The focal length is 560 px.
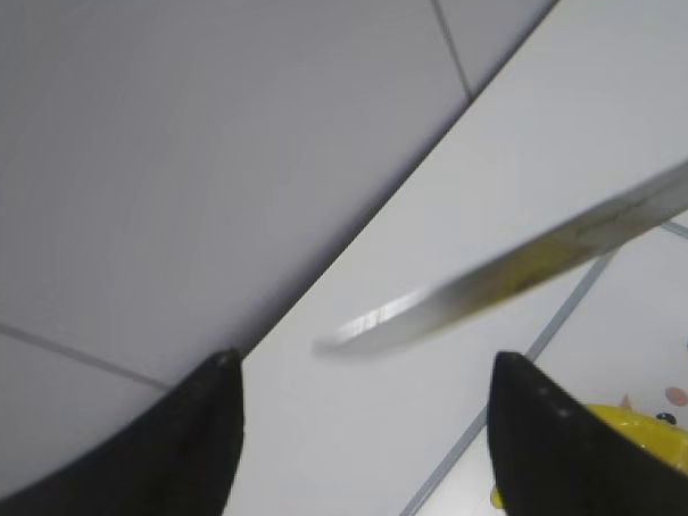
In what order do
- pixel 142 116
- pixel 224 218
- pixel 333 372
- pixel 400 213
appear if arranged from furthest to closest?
pixel 400 213 → pixel 333 372 → pixel 224 218 → pixel 142 116

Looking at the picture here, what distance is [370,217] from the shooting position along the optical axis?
522 millimetres

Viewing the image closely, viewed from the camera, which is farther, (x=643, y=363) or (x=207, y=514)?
(x=643, y=363)

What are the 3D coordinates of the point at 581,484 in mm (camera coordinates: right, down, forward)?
(32, 30, 76)

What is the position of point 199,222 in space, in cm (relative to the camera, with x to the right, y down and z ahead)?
(-10.3, -2.6, 39.9)

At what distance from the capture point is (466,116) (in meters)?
0.511

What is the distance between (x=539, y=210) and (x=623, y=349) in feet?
0.407

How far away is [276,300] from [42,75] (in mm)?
282

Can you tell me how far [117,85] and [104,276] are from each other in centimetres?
12.9

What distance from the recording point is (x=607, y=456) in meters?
0.079

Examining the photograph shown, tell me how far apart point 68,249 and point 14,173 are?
0.199 feet

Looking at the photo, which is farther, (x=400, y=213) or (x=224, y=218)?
(x=400, y=213)

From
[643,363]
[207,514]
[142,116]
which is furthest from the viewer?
[643,363]

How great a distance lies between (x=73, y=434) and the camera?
455mm

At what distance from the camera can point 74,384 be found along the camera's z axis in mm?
421

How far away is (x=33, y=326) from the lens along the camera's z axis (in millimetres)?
360

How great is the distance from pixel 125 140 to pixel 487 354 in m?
0.283

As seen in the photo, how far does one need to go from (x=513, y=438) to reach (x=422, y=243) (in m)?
0.374

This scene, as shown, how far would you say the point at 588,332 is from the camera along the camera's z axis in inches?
15.29

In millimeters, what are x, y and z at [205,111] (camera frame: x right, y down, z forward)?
(-87, -91, 350)

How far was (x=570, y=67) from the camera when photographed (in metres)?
0.489

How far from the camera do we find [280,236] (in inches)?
18.31

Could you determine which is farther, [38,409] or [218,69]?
[38,409]
